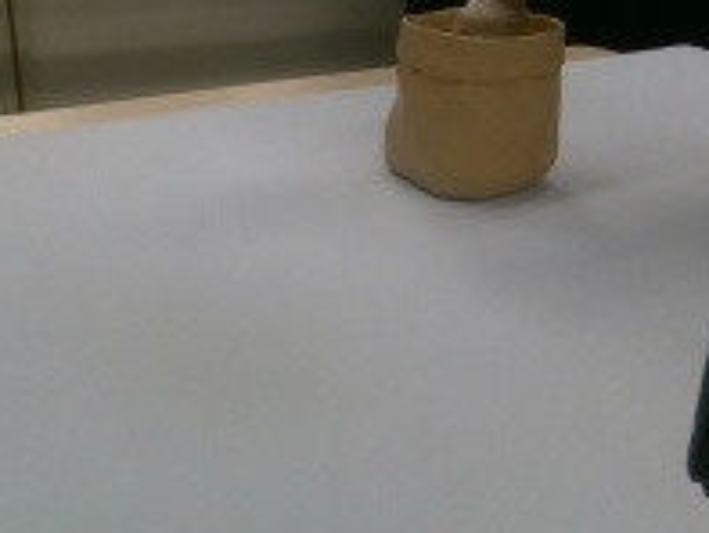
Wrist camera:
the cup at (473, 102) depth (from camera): 36.2 centimetres
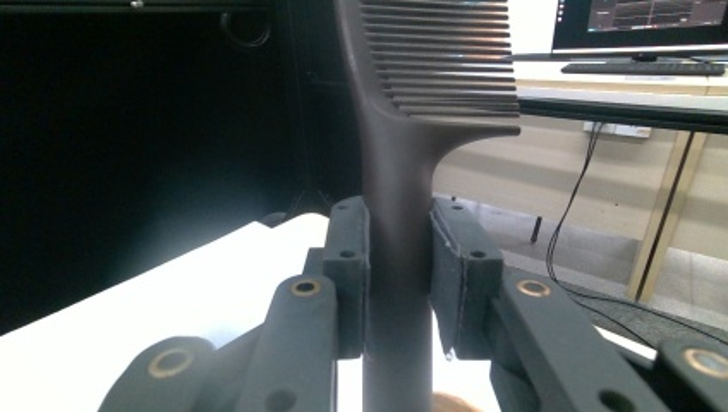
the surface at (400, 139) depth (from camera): 8.2 centimetres
